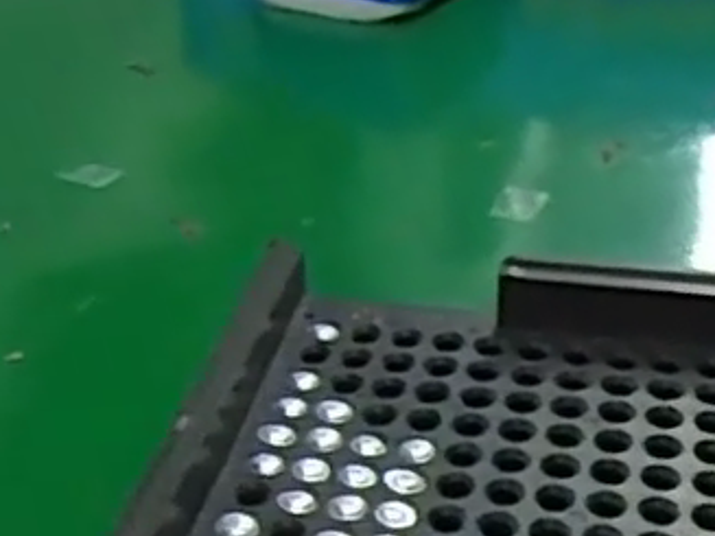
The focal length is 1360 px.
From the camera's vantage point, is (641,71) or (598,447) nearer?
(598,447)

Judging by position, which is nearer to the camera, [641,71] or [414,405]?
[414,405]

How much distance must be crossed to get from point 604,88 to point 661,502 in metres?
0.256

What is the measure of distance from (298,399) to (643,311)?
0.159ft

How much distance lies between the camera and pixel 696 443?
173 millimetres

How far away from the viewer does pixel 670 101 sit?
15.82 inches

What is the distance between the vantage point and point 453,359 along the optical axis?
19.0 centimetres

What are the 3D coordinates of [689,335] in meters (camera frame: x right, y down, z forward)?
(0.045, 0.009, 0.189)

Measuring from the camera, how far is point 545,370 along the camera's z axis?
0.186m

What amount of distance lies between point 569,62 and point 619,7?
22mm

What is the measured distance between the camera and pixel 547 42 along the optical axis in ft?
1.318

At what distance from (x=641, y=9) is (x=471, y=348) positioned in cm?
22.5

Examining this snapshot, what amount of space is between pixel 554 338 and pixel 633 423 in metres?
0.021

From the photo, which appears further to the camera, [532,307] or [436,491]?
[532,307]

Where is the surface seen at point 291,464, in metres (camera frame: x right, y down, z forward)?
(-0.008, 0.025, 0.173)

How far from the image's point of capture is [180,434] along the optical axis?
0.162 meters

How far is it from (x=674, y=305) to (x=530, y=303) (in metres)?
0.019

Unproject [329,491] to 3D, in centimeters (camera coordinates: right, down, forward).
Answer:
(-0.4, 2.7, 16.8)

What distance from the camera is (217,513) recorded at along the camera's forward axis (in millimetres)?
165

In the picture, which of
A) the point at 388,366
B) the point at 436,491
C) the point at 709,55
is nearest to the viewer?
the point at 436,491

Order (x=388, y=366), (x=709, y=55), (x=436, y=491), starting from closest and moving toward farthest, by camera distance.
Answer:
(x=436, y=491) → (x=388, y=366) → (x=709, y=55)

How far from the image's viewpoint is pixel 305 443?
176 millimetres

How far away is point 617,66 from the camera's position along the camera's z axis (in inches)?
15.74
